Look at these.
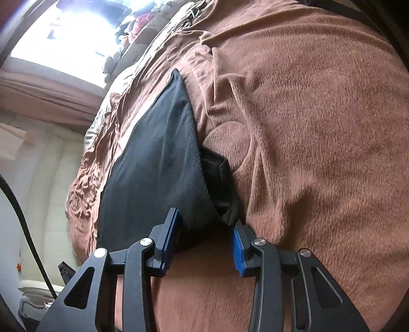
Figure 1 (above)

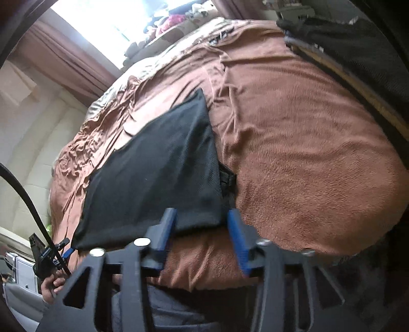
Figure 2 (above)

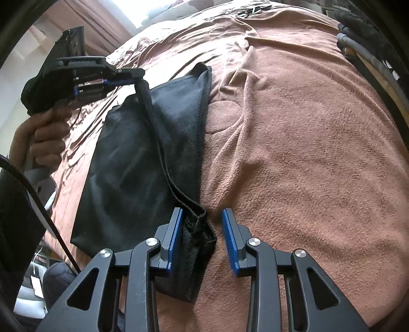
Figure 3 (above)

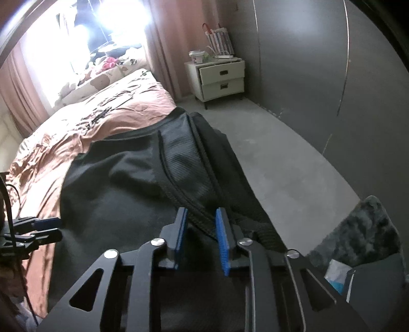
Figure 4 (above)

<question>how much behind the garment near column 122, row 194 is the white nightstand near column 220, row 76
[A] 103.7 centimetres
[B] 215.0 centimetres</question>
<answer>[A]</answer>
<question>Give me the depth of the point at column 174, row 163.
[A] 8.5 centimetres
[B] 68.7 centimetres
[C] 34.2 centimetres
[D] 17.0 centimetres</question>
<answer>[D]</answer>
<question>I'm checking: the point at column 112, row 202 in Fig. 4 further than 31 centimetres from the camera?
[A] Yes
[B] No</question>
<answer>[B]</answer>
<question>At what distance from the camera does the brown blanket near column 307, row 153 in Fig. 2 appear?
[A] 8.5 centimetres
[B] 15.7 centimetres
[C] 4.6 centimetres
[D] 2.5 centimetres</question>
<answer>[B]</answer>
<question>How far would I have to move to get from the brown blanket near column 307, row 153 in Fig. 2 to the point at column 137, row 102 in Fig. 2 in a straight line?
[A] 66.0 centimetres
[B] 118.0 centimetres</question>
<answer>[A]</answer>
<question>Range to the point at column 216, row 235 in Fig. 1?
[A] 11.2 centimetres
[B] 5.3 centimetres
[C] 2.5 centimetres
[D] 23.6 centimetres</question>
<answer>[A]</answer>
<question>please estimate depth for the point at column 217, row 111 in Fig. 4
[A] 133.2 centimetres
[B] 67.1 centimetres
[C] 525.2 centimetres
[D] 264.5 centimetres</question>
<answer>[A]</answer>
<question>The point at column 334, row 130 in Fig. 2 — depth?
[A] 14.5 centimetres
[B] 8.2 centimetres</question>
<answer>[A]</answer>
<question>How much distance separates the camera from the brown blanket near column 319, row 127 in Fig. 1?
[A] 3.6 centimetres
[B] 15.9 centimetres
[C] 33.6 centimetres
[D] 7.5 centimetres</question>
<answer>[D]</answer>
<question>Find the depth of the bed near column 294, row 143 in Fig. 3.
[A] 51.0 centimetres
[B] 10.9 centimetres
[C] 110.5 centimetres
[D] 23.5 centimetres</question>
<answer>[B]</answer>
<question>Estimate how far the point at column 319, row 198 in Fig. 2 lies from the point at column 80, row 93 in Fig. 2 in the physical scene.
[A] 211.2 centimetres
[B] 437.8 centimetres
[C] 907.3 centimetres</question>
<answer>[A]</answer>
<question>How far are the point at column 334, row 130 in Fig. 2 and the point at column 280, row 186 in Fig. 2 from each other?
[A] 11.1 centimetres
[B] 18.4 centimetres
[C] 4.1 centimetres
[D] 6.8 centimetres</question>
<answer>[A]</answer>
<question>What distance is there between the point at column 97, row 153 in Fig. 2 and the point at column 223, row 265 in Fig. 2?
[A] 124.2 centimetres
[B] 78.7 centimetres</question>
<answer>[B]</answer>
